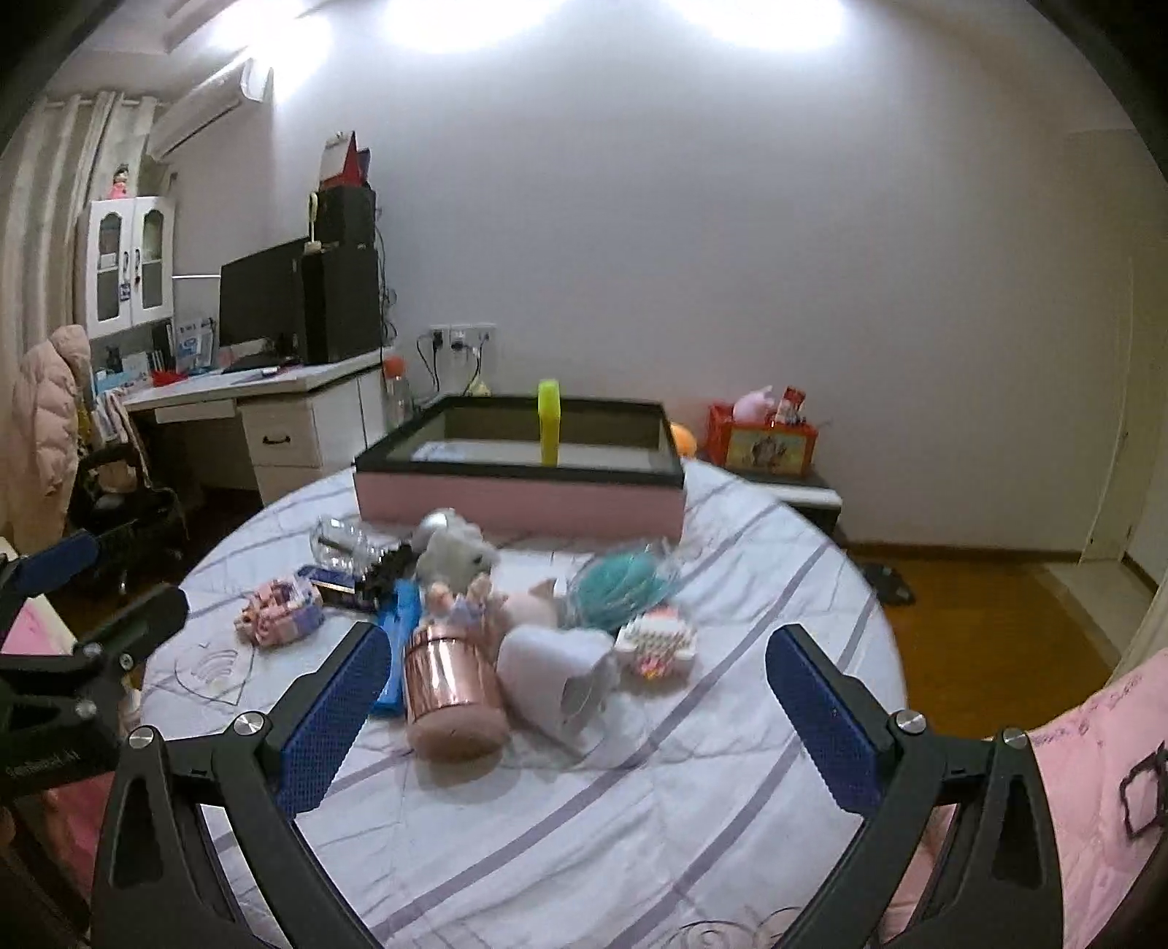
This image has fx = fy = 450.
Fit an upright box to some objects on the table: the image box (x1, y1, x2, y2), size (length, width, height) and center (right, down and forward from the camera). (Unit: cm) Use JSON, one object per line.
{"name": "rose gold jar", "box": [404, 622, 510, 760], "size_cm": [5.0, 4.2, 3.6], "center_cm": [-6.0, 9.9, 18.0]}
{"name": "white paper roll", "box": [496, 625, 620, 754], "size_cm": [5.3, 3.6, 4.3], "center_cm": [-1.2, 9.4, 18.5]}

